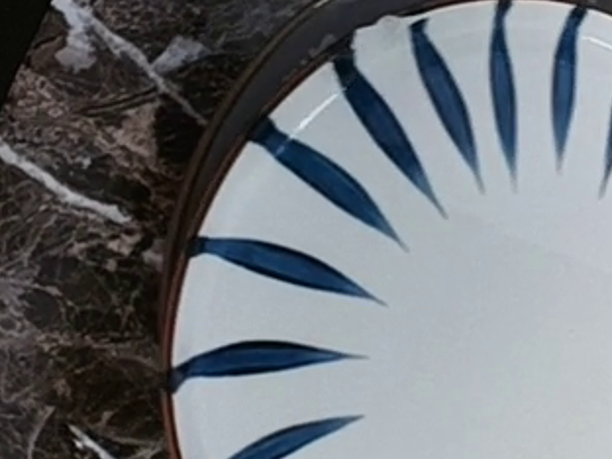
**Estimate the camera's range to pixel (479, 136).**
17.2 cm

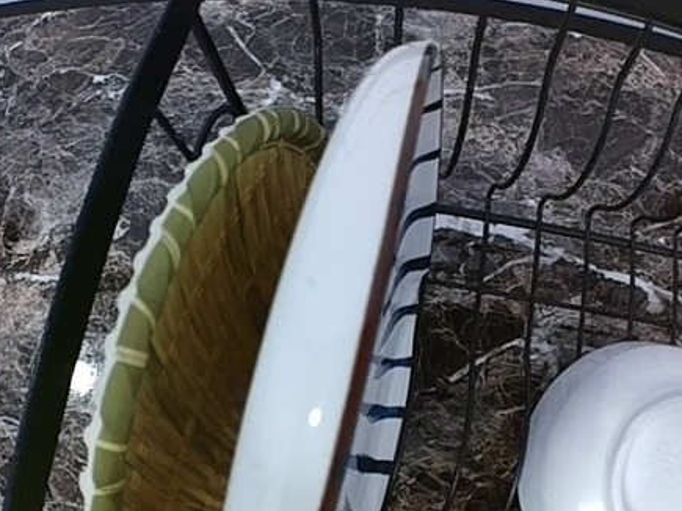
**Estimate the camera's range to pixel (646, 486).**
16.2 cm

